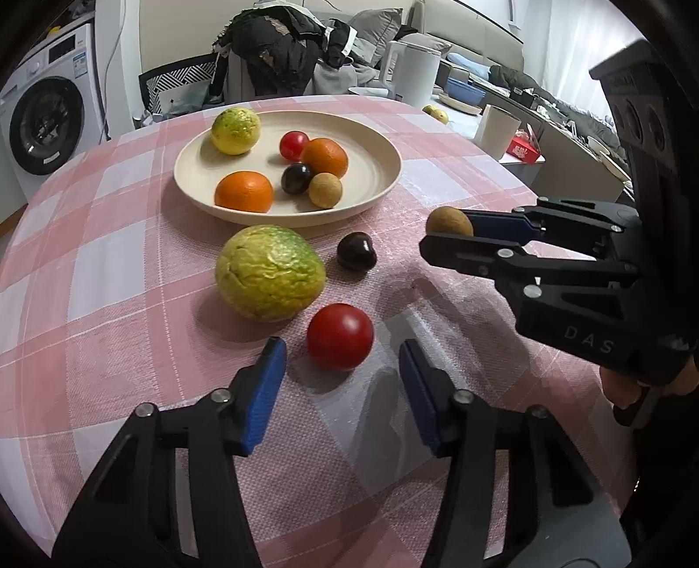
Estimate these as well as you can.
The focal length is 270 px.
Q1. I'd like to know which is nearer the camera: the large green-yellow fruit located at (271, 273) or the paper roll located at (499, 130).
(a) the paper roll (b) the large green-yellow fruit
A1. b

Q2. For this image, is the camera closer to the red tomato located at (340, 337) or not, when compared with the white kettle located at (411, 71)?
(a) Yes (b) No
A2. a

Q3. Find the depth of point (387, 307).
(a) 10 centimeters (b) 24 centimeters (c) 7 centimeters (d) 16 centimeters
A3. d

Q4. Which has the lower depth value, the dark fruit located at (357, 251) or point (182, 126)?
(a) the dark fruit located at (357, 251) (b) point (182, 126)
A4. a

Q5. Give me the depth of point (410, 127).
(a) 17 centimeters (b) 35 centimeters (c) 8 centimeters (d) 4 centimeters
A5. b

Q6. Which of point (457, 316) and point (381, 175) is the camera farther from?
(a) point (457, 316) (b) point (381, 175)
A6. b

Q7. I want to know how far point (400, 52) is from the camera.
(a) 58 centimeters (b) 30 centimeters
A7. a

Q8. Looking at this photo, what's the depth of point (250, 145)?
(a) 12 centimeters (b) 22 centimeters
A8. b

